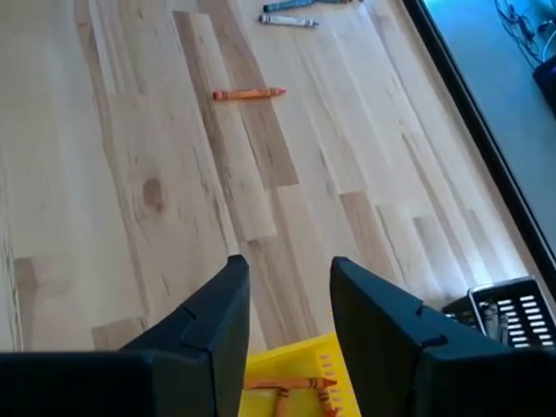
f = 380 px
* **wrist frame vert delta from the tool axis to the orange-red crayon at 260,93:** 3 cm up
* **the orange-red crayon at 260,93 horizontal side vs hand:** left
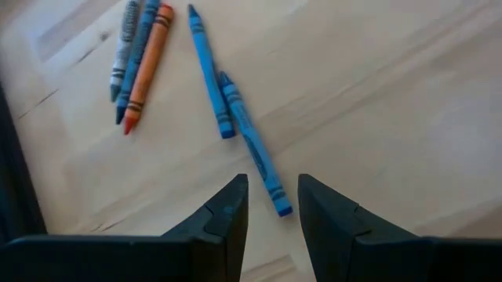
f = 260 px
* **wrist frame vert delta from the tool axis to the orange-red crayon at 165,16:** 8 cm up
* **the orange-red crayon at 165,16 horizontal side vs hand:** left
